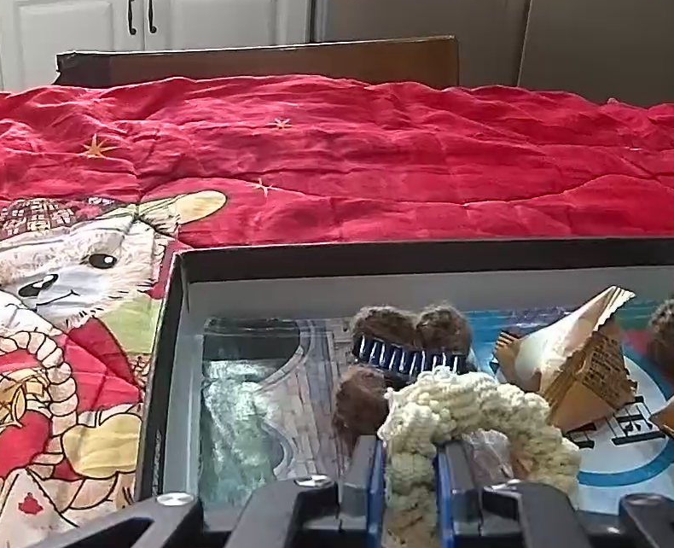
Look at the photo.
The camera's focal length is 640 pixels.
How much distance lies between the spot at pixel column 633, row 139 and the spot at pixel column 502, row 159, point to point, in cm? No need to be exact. 16 cm
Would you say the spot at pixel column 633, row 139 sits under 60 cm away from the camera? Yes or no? yes
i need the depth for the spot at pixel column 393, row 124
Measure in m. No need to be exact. 0.47 m
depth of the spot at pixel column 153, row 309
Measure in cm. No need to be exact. 28 cm
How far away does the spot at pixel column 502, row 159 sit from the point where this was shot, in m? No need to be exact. 0.43 m
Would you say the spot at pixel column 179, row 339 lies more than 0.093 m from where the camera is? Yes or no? yes
